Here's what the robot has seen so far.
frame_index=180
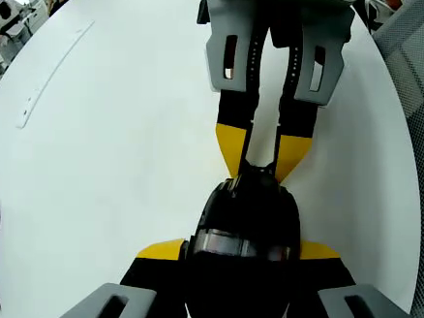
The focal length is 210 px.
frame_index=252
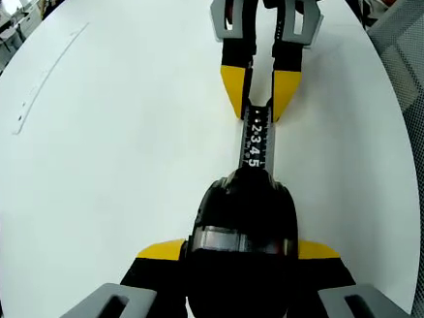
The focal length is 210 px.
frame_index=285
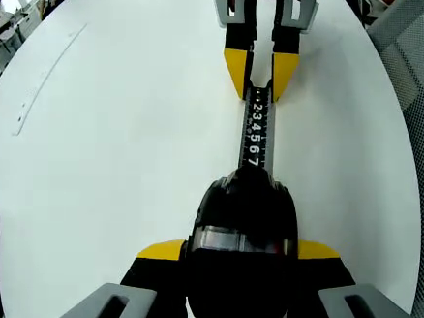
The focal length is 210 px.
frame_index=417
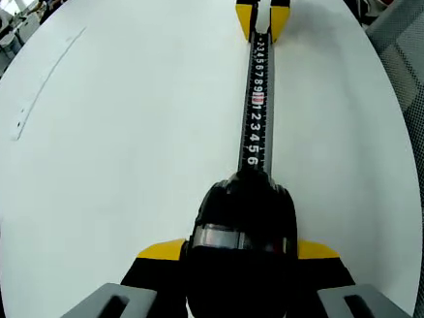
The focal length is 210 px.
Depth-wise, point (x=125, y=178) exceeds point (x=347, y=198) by 4 centimeters.
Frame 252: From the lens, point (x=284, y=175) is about 16 centimeters away.
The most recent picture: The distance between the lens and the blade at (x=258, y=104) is 19 centimeters.
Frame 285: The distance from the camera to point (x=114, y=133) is 20 centimeters.
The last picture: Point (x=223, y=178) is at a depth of 17 centimeters.
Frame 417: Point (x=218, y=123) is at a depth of 19 centimeters.
